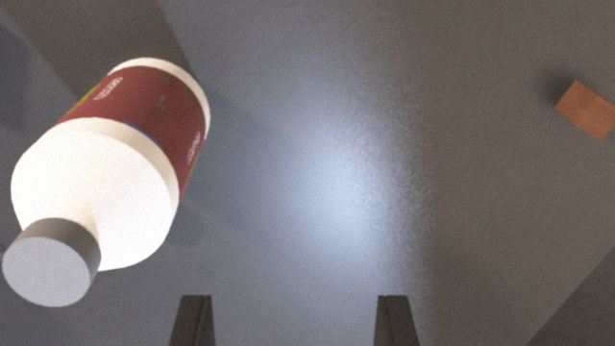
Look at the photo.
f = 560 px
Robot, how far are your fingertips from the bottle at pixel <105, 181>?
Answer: 12.8 cm.
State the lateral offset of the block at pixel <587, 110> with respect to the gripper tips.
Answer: 15.8 cm right.
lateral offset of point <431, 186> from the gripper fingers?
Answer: 8.6 cm right.
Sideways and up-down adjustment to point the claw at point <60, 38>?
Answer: 13.2 cm left / 0.0 cm up.
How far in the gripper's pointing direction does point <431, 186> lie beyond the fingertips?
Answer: 22.2 cm.
